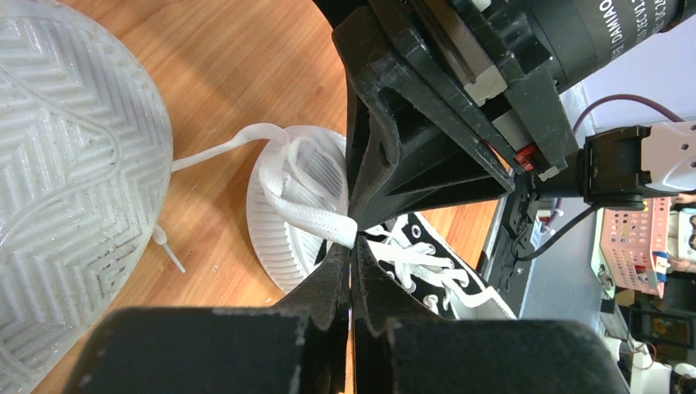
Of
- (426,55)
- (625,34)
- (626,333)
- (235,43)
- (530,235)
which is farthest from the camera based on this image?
(626,333)

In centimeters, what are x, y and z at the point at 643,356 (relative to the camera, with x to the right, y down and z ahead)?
(67.8, 36.7, 82.5)

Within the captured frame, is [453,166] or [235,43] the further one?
[235,43]

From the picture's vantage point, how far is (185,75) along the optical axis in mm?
184

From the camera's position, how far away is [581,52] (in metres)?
0.093

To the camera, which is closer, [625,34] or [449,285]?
[625,34]

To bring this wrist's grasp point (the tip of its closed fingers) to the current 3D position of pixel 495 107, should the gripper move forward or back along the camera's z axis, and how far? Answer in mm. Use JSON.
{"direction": "back", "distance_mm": 45}

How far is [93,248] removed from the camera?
121 mm

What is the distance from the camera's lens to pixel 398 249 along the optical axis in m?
0.208

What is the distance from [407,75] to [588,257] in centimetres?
77.0

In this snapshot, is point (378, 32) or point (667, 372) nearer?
point (378, 32)

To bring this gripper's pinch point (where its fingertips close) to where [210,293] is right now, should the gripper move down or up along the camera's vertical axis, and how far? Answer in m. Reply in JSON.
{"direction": "down", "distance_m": 0.033}

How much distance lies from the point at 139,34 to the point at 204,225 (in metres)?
0.099

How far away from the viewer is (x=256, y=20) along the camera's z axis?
21.1 cm

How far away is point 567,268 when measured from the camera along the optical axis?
0.598 metres

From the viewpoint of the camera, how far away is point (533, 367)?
0.102 ft

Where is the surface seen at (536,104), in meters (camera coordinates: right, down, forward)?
(0.046, -0.024, 0.090)

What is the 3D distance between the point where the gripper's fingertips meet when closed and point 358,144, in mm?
41

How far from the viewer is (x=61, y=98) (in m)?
0.108

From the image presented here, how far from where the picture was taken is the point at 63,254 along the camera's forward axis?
0.112 meters

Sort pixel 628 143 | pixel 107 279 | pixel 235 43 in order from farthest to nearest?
pixel 628 143 → pixel 235 43 → pixel 107 279

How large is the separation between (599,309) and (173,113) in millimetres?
871

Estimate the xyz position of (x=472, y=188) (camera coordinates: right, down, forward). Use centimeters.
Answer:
(5.2, -0.5, 15.5)

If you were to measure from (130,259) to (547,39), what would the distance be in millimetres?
157

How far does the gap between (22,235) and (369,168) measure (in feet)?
0.363

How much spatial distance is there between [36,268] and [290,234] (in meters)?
0.101

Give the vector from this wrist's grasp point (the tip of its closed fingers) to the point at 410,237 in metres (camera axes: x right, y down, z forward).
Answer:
(0.036, 0.006, 0.071)
